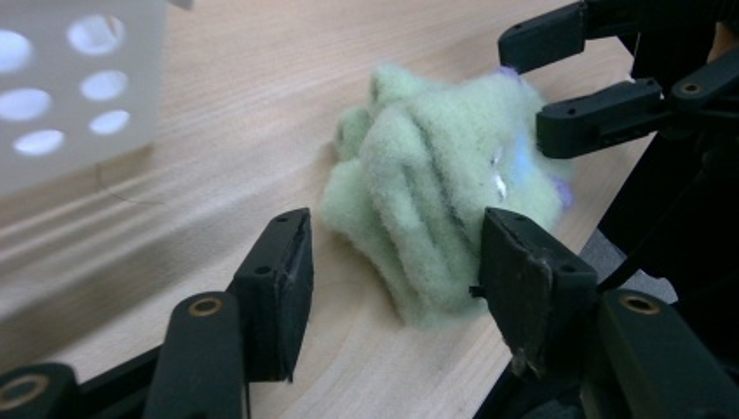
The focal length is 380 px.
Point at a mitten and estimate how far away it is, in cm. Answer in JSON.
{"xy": [436, 201], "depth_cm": 11.3}
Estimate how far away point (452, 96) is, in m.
0.114
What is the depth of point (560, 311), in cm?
6.7
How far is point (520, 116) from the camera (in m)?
0.134
